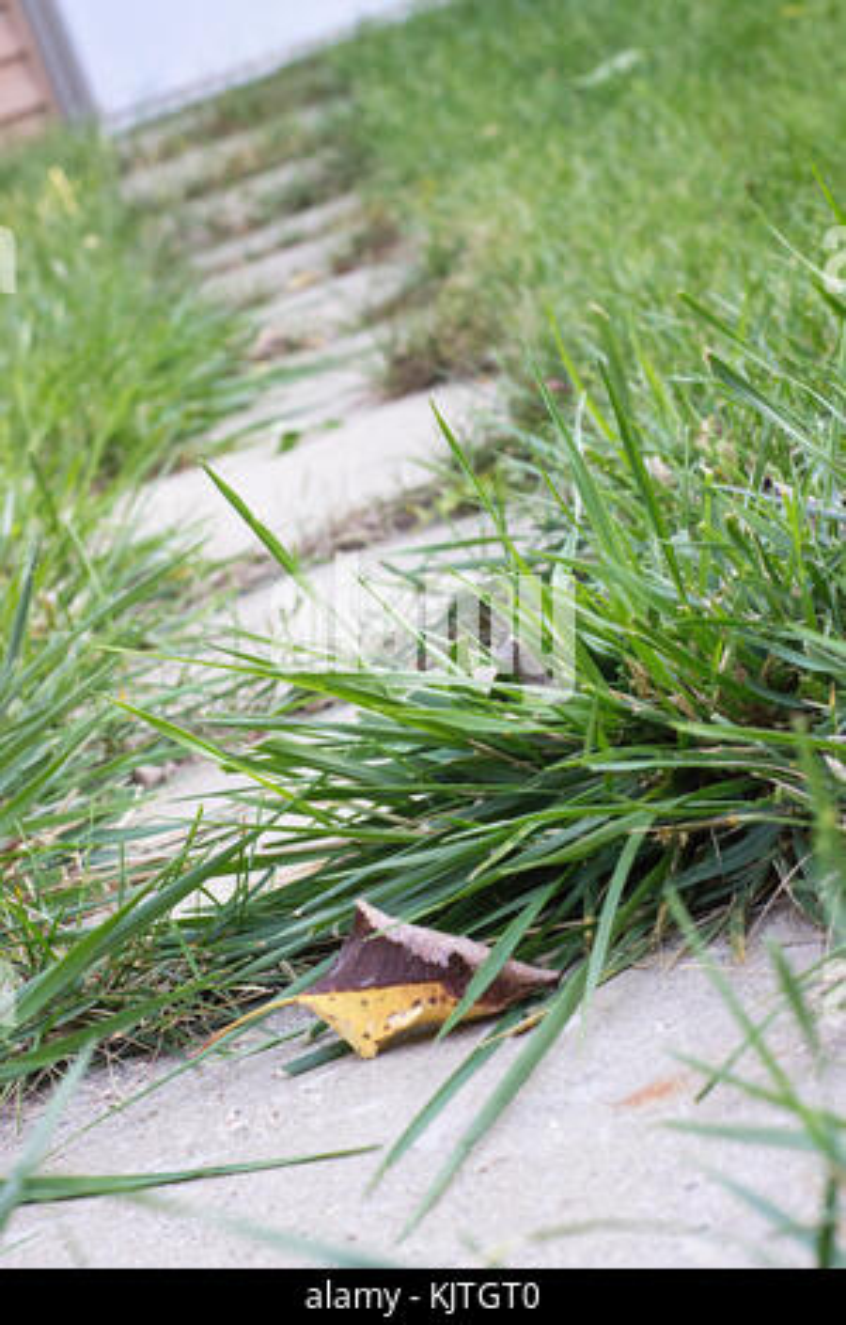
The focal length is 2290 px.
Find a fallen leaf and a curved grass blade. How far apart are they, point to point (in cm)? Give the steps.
Fallen leaf: at (404, 982), depth ≈ 63.2 cm
Curved grass blade: at (503, 1092), depth ≈ 57.4 cm
Offset across the image ≈ 3.2 cm
Depth offset = 63.2 - 57.4 = 5.8 cm
Straight-line distance = sqrt(offset across the image^2 + depth offset^2) = sqrt(3.2^2 + 5.8^2) = 6.6 cm
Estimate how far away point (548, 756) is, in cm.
67.5
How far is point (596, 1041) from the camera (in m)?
0.59
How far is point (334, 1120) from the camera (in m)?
0.60
